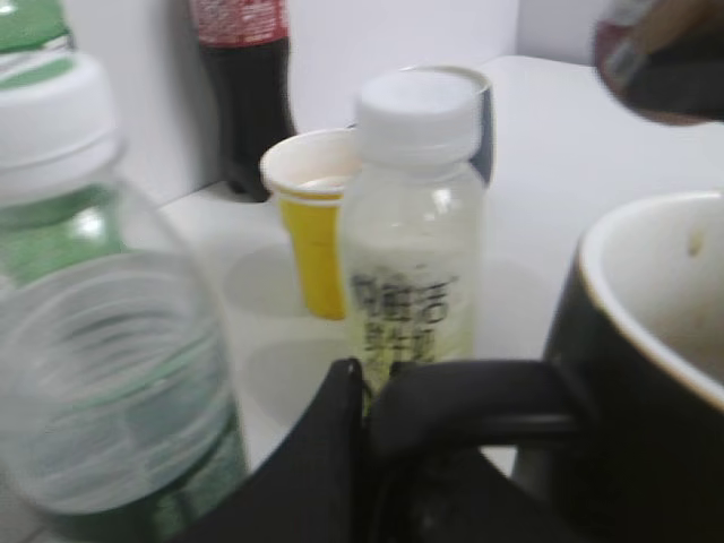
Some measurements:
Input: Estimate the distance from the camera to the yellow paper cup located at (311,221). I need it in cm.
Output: 26.4 centimeters
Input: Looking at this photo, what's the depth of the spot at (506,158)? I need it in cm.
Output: 46.0 centimeters
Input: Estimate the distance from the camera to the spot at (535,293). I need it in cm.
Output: 31.3 centimeters
